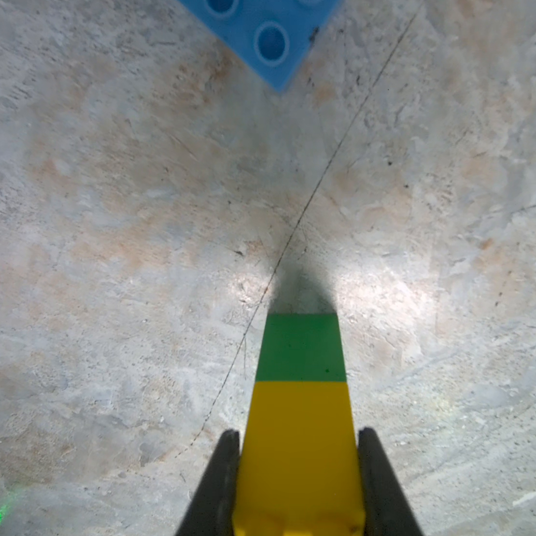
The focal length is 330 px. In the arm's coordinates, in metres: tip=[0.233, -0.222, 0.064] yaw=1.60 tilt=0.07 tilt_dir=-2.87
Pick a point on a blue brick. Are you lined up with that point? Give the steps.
Blue brick: at (262, 12)
Where the gripper would land: (301, 326)
Gap right in the image ≈ -0.010 m
Gap up in the image ≈ 0.106 m
Image right, in the arm's axes = (cos(yaw), sin(yaw)) = (cos(1.60), sin(1.60)) = (-0.029, 1.000)
Image up, in the arm's axes = (-sin(yaw), cos(yaw)) = (-1.000, -0.029)
Move = gap right × image right + gap up × image up = -0.010 × (-0.029, 1.000) + 0.106 × (-1.000, -0.029) = (-0.106, -0.013) m
Target = tip + move = (0.233, -0.222) + (-0.106, -0.013) = (0.127, -0.235) m
Distance to move = √((-0.106)² + (-0.013)²) = 0.107 m
Lined up (within 0.02 m)? 0.107 ≥ 0.02, so no
